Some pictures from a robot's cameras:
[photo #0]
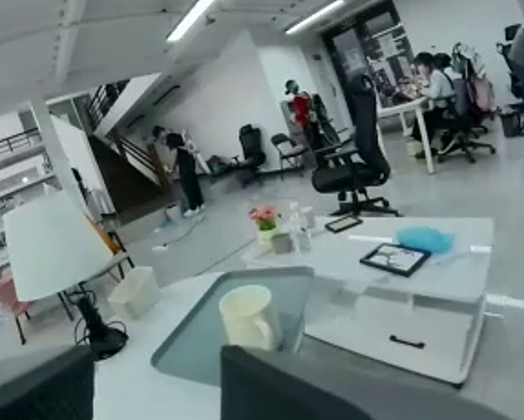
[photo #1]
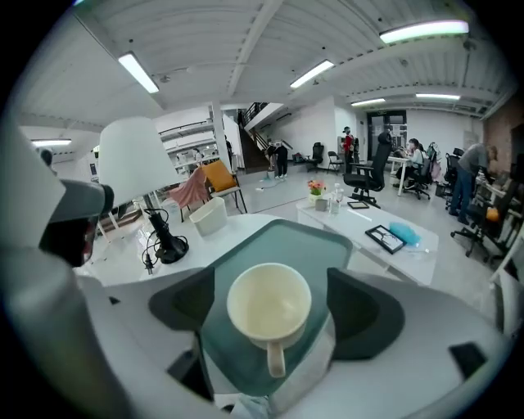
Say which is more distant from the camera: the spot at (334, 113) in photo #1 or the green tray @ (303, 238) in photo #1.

the spot at (334, 113) in photo #1

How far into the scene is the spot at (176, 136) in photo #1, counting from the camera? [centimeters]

266 centimeters

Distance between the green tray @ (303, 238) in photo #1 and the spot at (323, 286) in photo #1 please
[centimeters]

14 centimeters

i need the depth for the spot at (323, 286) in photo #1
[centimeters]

18 centimeters

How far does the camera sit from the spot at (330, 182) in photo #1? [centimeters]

310 centimeters

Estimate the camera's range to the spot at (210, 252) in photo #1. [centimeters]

31 centimeters

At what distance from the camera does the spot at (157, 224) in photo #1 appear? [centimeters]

27 centimeters

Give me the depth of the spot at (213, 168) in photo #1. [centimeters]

179 centimeters

